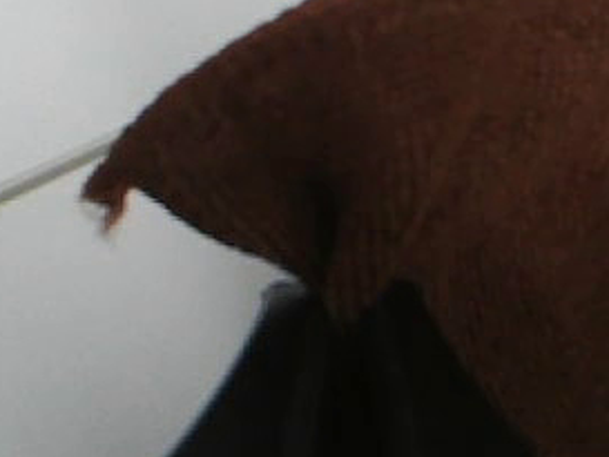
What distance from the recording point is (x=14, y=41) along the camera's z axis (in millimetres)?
265

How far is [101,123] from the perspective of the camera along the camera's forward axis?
25.7 cm

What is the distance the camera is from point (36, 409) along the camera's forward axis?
0.24 meters

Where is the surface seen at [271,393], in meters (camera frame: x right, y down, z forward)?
(-0.003, 0.014, 0.095)

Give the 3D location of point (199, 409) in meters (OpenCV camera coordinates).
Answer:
(-0.022, 0.037, 0.237)

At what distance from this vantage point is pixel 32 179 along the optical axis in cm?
25.5

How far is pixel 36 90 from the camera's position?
0.856ft

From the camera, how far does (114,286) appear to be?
0.25 metres

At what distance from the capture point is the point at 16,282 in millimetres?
248

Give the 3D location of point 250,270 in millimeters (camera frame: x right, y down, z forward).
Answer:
(-12, 9, 245)

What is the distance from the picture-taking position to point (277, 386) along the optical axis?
9.5cm

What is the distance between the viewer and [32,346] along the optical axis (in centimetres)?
24.3

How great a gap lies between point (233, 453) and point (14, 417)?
0.539 ft
